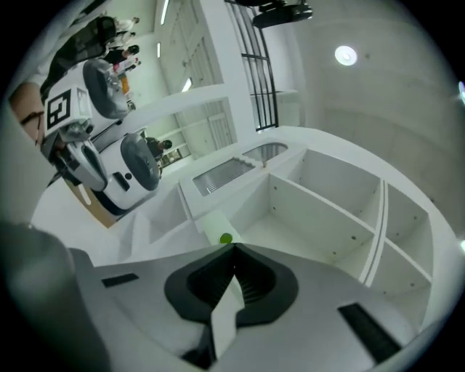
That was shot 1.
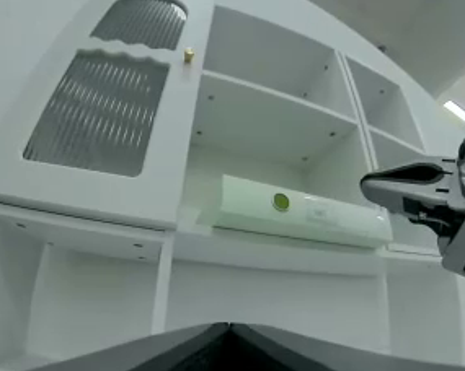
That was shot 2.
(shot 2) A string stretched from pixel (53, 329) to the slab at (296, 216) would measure 51.5 centimeters.
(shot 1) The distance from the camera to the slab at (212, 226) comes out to 23.6 centimeters.
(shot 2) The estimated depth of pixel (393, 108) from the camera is 78.1 centimeters.
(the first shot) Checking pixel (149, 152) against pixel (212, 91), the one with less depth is pixel (149, 152).
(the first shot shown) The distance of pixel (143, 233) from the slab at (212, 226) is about 39.3 centimeters.
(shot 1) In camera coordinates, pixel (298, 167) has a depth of 53.3 centimeters.
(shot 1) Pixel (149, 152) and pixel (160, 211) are 75.5 centimeters apart.
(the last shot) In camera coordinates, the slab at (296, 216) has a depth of 34.2 centimeters.
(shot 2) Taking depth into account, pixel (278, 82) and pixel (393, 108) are 42.7 centimeters apart.
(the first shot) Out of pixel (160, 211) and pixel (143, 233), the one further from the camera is pixel (160, 211).
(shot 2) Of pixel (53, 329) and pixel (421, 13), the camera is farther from pixel (421, 13).
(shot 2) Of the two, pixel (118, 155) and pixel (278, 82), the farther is pixel (278, 82).
